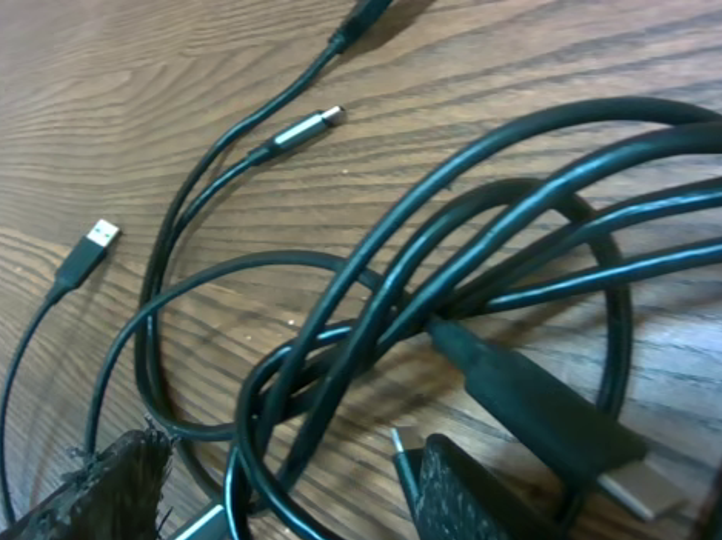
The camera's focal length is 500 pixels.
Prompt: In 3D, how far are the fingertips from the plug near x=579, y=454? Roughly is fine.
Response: 2 inches

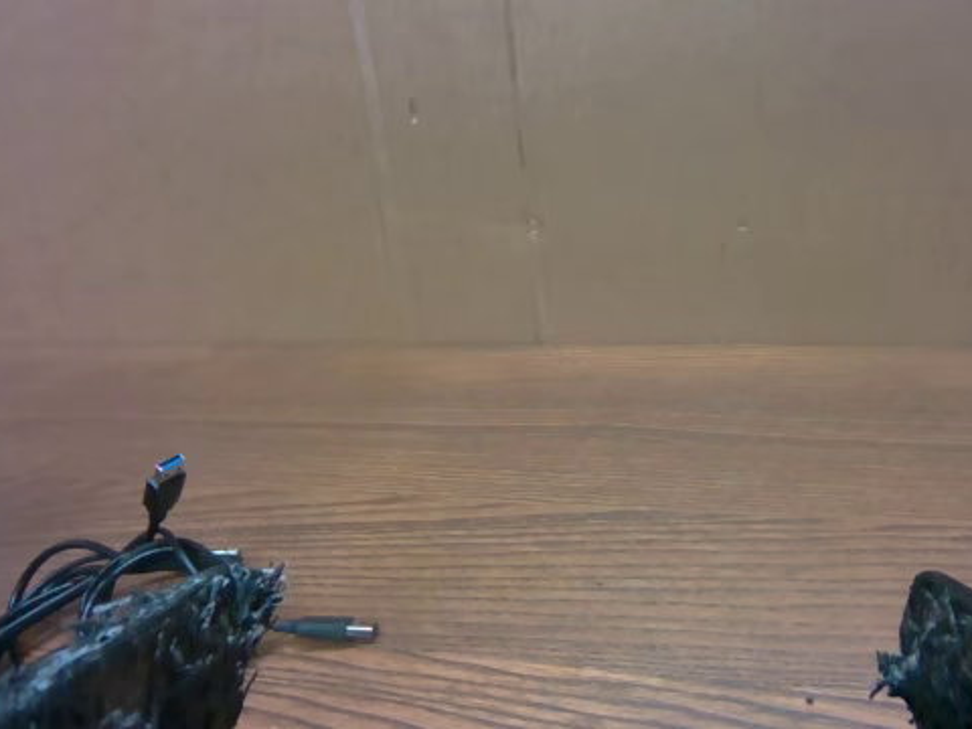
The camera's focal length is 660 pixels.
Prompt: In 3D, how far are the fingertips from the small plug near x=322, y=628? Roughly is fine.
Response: 11 inches

